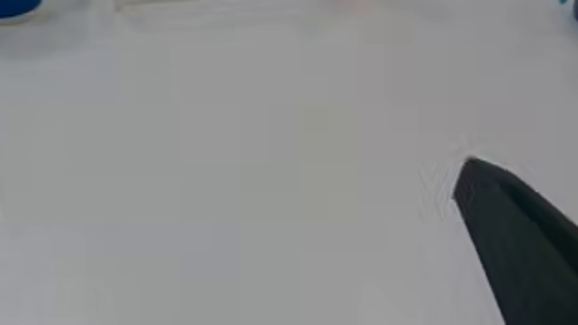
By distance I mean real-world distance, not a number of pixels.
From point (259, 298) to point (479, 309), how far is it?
0.098 metres

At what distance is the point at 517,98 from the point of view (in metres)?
0.421

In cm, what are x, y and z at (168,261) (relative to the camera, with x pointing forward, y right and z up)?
(29.3, -6.0, -5.0)

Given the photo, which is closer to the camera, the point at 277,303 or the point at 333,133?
the point at 277,303

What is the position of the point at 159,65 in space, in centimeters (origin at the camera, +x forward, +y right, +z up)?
(43.7, -9.6, 7.2)

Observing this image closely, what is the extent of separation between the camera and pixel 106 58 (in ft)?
1.456

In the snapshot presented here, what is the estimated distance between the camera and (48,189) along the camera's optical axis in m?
0.327

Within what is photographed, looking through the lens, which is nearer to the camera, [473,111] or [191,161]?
[191,161]

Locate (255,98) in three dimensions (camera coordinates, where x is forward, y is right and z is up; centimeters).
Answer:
(40.9, -2.4, 4.3)

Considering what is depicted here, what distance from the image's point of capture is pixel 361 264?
300 mm

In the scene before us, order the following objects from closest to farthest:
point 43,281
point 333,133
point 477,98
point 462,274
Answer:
point 43,281, point 462,274, point 333,133, point 477,98

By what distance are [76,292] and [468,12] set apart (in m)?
0.390

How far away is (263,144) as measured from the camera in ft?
1.216

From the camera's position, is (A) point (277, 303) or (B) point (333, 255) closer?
(A) point (277, 303)

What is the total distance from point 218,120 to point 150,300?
0.148 m

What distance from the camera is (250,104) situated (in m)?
0.403

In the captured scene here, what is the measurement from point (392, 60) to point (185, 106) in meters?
0.156

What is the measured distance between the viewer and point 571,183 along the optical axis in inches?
14.09

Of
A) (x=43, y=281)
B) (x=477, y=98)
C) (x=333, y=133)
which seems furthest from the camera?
(x=477, y=98)

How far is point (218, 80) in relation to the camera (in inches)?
16.69

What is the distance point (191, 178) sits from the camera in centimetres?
34.2

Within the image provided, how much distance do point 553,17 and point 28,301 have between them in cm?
44.3

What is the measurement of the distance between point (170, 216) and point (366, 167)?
0.117 metres
